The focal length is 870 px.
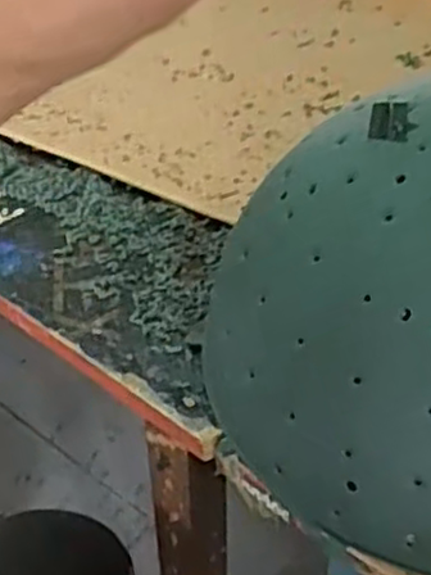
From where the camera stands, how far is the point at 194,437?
459 millimetres

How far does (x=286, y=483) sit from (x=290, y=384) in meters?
0.053

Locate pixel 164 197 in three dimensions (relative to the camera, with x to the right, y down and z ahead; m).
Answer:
(-0.037, -0.065, 0.636)

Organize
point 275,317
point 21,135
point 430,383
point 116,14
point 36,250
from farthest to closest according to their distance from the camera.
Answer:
point 21,135 → point 36,250 → point 275,317 → point 430,383 → point 116,14

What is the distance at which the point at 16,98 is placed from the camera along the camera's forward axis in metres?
0.276

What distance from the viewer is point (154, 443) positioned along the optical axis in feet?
1.839

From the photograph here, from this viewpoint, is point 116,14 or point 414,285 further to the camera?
point 414,285

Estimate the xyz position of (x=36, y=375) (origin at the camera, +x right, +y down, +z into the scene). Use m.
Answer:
(-0.316, 0.156, 1.531)

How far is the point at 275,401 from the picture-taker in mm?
408

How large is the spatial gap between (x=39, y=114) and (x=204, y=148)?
0.491 ft

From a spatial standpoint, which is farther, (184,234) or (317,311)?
(184,234)

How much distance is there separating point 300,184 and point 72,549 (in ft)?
0.945

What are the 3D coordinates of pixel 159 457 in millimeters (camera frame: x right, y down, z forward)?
(-37, 112, 569)

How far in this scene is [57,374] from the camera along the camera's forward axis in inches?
59.84

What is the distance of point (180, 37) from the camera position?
84.7cm

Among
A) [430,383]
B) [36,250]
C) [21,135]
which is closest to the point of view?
[430,383]

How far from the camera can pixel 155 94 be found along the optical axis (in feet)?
2.484

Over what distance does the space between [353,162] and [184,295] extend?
0.176 metres

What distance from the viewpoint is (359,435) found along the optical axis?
1.232ft

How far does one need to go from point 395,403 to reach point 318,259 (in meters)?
0.074

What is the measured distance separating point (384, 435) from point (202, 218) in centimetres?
28.0

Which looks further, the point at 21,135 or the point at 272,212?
the point at 21,135

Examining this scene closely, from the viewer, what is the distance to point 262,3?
0.915m
